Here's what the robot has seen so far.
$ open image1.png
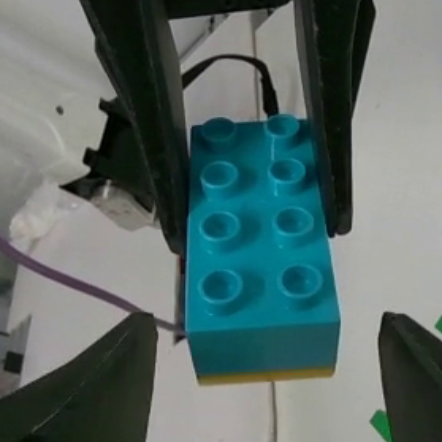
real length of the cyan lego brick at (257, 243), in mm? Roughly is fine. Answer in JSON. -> {"answer_mm": 64}
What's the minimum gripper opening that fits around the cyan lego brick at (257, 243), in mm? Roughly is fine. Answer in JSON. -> {"answer_mm": 31}
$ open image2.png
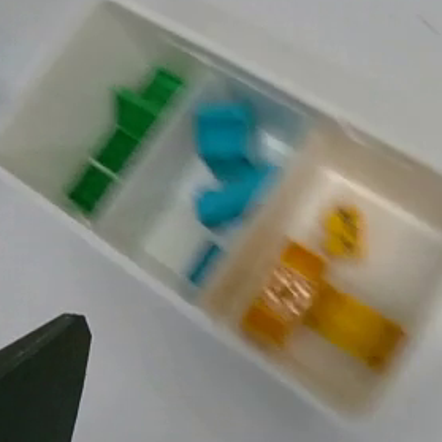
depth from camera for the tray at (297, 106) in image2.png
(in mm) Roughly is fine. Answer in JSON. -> {"answer_mm": 377}
